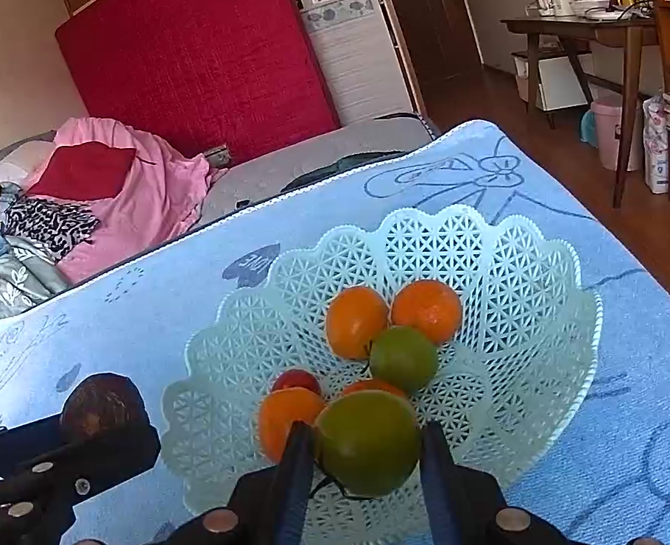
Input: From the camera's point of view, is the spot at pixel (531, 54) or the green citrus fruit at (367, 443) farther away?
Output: the spot at pixel (531, 54)
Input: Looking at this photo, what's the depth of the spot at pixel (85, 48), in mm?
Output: ~2802 mm
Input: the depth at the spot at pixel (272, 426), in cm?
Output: ~20.4 cm
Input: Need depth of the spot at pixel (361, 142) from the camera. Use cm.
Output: ~194.3 cm
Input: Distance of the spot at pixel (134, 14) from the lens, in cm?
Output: ~267.7 cm
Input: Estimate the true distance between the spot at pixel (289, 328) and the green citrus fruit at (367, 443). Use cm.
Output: ~18.2 cm
